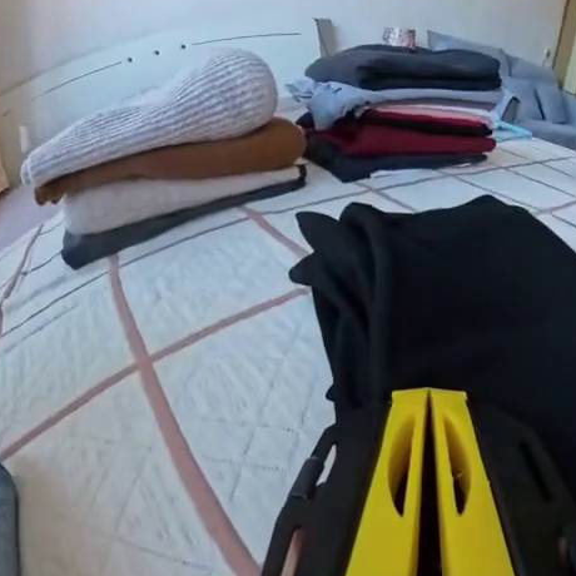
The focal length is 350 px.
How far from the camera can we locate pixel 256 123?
47.9 centimetres

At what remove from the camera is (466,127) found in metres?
0.586

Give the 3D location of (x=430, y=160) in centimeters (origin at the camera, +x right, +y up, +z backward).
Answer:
(23.7, 24.4, -60.5)

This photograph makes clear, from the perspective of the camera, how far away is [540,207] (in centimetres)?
46.4

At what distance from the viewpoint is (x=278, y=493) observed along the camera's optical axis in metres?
0.161

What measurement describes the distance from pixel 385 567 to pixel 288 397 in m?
0.164

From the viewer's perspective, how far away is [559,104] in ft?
8.155

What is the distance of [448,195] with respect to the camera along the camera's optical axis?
0.500 metres

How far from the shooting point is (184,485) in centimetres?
17.7

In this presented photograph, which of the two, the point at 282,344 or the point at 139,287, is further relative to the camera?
the point at 139,287

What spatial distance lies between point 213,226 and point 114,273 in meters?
0.134

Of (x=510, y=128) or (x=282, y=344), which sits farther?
(x=510, y=128)

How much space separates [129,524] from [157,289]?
24.3 centimetres

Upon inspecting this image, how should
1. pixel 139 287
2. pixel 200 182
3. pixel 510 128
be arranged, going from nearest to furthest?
pixel 139 287, pixel 200 182, pixel 510 128

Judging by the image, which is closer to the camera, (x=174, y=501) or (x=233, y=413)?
(x=174, y=501)

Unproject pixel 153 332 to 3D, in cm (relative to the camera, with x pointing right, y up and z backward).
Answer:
(-12.0, -3.2, -31.1)

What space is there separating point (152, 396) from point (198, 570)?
13.1 cm

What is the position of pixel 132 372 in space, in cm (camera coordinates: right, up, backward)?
(-12.7, -5.7, -27.3)

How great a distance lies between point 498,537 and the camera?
0.050 m

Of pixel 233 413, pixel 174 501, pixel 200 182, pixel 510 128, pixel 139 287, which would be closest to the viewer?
pixel 174 501

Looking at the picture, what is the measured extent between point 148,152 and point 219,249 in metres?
0.161

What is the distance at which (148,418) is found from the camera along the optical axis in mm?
226

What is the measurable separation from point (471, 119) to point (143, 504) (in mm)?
721
